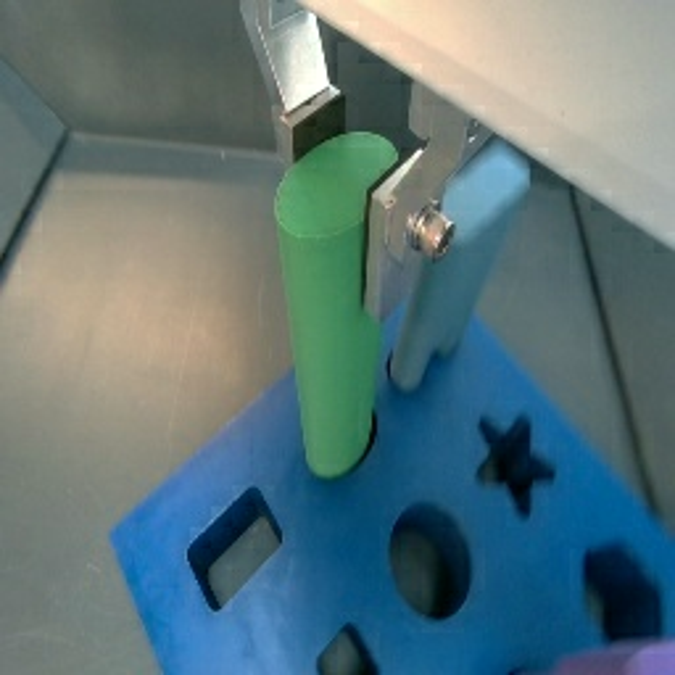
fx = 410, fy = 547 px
The distance between the lens and point (101,354) is 0.30 metres.
In this image, the depth of point (407,536) is roughly 0.25 metres.
Seen from the camera, point (206,312) lies at a depth of 0.32 metres.
Straight-line distance, point (206,312) to point (51,325): 0.12 metres.
The z-distance from the camera to point (51,325) is 0.31 metres.
The depth of point (668,515) is 0.26 metres.
The direct distance between point (83,468) and point (668,515) works out to 0.38 metres.
